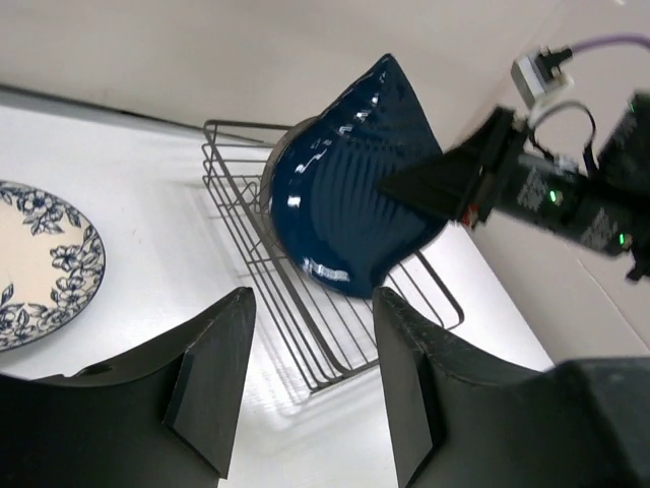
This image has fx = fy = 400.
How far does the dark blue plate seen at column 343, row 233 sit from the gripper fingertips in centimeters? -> Close to 20.3 cm.
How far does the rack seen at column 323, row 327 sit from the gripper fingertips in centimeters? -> Close to 43.3 cm.
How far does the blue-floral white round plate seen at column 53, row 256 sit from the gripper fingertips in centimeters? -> Close to 41.8 cm.
